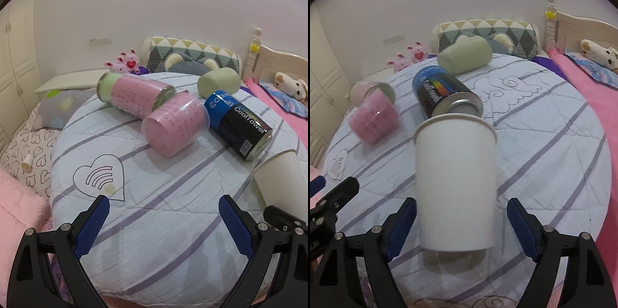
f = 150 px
Distance of the black-and-blue can @ (238, 124) from the lens?
1) 0.781 meters 2) 1.662 meters 3) 0.368 meters 4) 0.173 meters
4) 0.173 meters
Straight-line distance, the spot at pixel (213, 88) to the black-and-blue can @ (238, 124)?
1) 0.145 meters 2) 0.085 meters
1) 0.145 meters
camera to the spot at pixel (152, 252) distance pls
1) 0.185 meters 2) 0.313 meters 3) 0.065 meters 4) 0.110 meters
4) 0.110 meters
Measure how much further back the spot at pixel (213, 88) is relative to the spot at pixel (238, 104).
1) 0.093 meters 2) 0.132 meters
1) 0.093 meters
